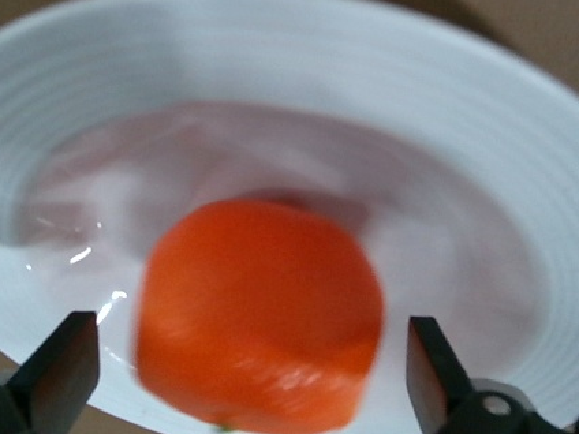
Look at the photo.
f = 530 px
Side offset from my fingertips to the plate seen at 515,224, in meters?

Right: 0.068 meters.

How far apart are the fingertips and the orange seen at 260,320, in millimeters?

43 millimeters.

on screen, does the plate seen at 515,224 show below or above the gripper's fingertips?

Above.

